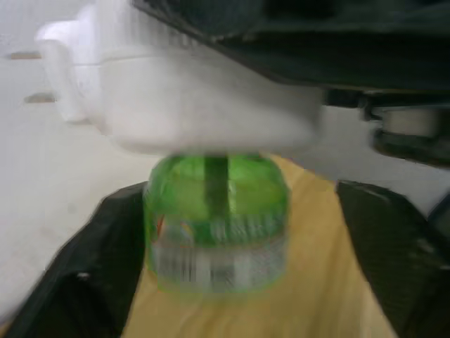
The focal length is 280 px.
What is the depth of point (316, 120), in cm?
6.2
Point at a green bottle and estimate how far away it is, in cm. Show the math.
Location: (244, 218)
Edges: (145, 224), (286, 223)
Span in the image = sqrt((286 - 145)^2 + (224 - 223)^2) = 141 px
Actual span ≈ 4.2 cm
Depth = focal length * actual span / span in the image = 280 * 4.2 / 141 = 8.3 cm
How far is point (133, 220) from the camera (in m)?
0.079
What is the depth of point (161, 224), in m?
0.078
